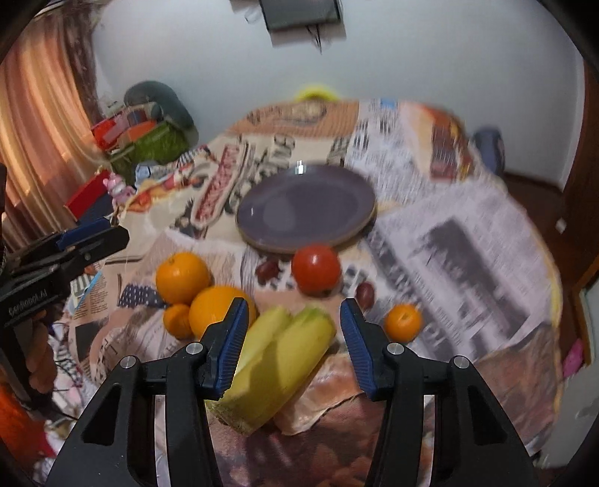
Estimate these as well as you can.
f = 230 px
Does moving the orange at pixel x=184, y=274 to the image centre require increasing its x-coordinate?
yes
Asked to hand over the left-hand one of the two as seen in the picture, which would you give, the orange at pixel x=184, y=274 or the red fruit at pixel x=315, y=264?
the orange
